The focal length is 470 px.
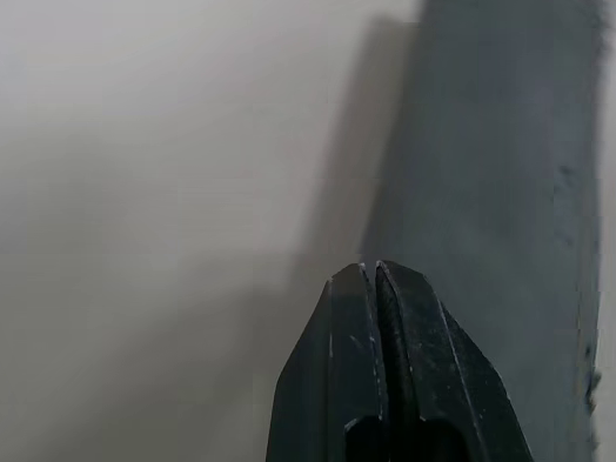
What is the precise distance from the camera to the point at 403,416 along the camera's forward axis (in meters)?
0.061

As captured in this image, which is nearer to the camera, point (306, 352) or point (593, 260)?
point (306, 352)

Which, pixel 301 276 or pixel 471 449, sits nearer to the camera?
pixel 471 449

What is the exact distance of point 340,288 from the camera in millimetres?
80

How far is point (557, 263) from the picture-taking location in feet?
0.366

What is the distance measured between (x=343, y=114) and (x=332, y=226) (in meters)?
0.037

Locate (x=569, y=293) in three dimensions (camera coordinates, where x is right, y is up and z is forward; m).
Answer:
(0.063, -0.015, 0.109)

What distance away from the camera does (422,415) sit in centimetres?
5.7

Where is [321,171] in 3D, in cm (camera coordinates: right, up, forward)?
(0.4, 1.7, 13.3)

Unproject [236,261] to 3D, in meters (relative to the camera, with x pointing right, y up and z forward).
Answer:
(-0.018, -0.008, 0.122)

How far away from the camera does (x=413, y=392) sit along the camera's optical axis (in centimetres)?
6.0

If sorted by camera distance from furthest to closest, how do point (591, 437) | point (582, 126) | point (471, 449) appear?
point (582, 126), point (591, 437), point (471, 449)

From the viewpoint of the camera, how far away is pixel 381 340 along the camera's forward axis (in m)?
0.071

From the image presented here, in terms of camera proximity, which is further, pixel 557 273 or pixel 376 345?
pixel 557 273

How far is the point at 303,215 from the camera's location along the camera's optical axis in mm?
128

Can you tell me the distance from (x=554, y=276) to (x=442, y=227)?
1.16 inches

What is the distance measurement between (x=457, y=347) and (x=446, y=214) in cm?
5.3

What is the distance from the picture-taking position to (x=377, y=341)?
0.226 feet

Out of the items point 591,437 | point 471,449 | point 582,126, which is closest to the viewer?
point 471,449

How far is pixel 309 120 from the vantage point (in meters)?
0.140

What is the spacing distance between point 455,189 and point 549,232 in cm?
2.6

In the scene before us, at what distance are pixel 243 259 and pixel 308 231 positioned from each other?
0.019 m
